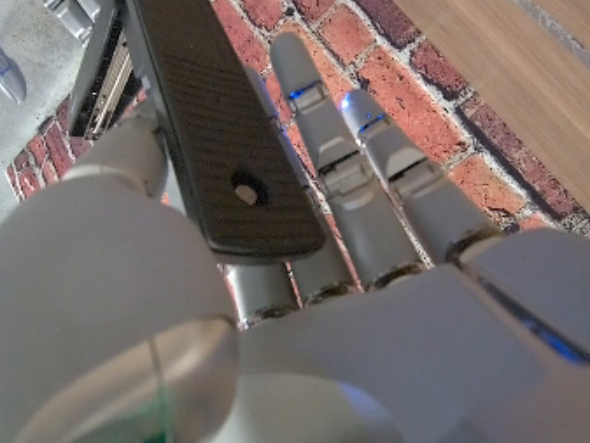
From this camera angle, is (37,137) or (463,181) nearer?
(463,181)

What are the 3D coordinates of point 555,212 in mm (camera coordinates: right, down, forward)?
(311, -11, 503)

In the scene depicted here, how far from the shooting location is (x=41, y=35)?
76.2cm

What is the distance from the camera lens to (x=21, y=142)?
3.075 ft

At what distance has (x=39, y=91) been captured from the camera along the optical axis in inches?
33.63

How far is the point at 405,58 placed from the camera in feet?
1.886

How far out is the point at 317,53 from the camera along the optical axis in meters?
0.625

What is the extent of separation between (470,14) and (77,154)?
796 mm

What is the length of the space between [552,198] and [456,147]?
0.400 feet

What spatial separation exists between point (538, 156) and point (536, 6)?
0.871 feet

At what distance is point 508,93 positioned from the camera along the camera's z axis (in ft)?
1.443

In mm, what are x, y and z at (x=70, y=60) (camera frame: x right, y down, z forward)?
(-520, -343, 840)

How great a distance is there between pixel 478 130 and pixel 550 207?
120mm

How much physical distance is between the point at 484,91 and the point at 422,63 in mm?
97

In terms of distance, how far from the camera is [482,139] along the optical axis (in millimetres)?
536

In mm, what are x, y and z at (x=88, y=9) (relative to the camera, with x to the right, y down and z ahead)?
(-135, -127, 236)

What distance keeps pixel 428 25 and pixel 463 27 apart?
0.108 m

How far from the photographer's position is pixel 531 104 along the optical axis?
1.331 ft

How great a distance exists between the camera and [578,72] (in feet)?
0.964
